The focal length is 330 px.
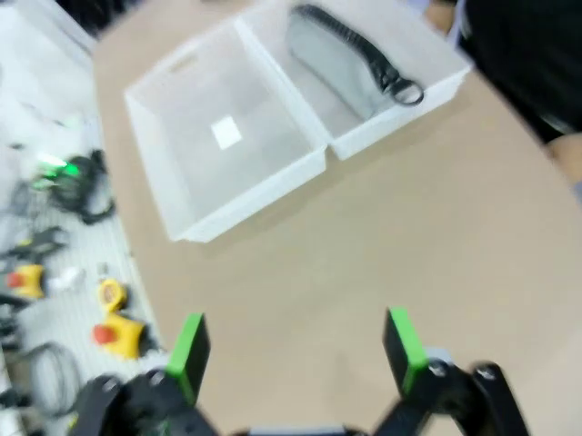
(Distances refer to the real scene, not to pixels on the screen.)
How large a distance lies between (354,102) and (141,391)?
1.396 ft

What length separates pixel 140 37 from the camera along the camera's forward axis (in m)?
0.61

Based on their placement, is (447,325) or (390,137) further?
(390,137)

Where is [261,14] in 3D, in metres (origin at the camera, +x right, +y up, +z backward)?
(-0.047, 0.336, -0.451)

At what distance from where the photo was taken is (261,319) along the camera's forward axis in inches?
15.64

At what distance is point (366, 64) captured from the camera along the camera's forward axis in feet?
1.17

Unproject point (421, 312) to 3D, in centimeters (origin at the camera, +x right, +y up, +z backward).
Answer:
(15.0, -10.1, -35.3)

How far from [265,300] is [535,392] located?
367 mm

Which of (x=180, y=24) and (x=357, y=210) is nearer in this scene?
(x=357, y=210)

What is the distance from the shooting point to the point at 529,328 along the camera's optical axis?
31.1 centimetres

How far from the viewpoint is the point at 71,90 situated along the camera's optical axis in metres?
1.54

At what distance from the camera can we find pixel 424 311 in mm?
353

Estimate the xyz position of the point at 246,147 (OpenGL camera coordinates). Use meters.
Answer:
(-0.063, 0.111, -0.461)

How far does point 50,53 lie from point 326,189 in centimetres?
181.8

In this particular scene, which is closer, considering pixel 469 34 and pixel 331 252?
pixel 331 252

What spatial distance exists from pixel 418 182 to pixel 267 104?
245mm

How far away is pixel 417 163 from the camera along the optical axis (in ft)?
1.30

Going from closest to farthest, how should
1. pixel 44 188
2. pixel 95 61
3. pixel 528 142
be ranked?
pixel 528 142 < pixel 95 61 < pixel 44 188

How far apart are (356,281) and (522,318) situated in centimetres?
21.5

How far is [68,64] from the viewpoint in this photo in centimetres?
140.4

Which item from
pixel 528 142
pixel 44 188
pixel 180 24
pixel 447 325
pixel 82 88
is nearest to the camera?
pixel 447 325

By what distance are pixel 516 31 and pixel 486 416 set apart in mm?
507

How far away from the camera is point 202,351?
0.13m
